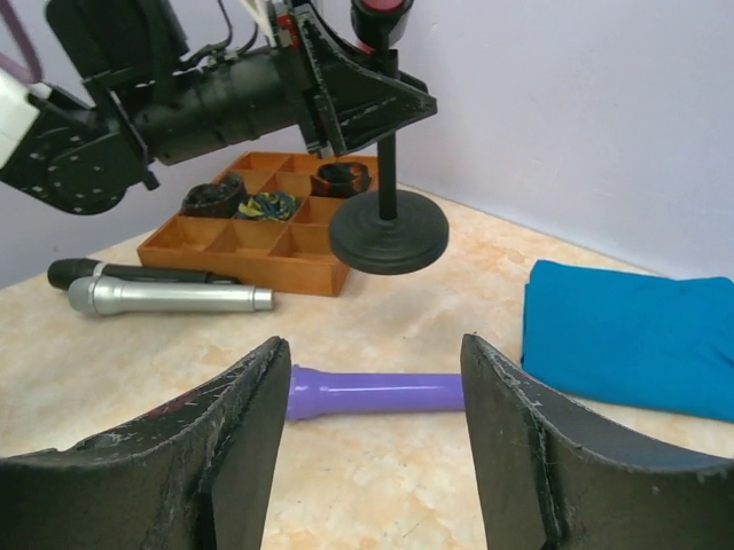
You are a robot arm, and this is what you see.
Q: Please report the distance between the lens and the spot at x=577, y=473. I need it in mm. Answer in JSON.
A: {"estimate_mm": 61}
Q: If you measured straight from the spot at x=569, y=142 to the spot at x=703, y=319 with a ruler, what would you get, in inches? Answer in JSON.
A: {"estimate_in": 11.5}
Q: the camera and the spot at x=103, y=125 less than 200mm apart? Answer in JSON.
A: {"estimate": false}
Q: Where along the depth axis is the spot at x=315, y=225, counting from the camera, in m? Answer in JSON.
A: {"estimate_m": 0.677}
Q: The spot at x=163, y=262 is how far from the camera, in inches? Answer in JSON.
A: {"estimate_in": 24.9}
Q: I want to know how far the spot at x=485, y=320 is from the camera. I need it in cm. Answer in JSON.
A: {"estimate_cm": 56.0}
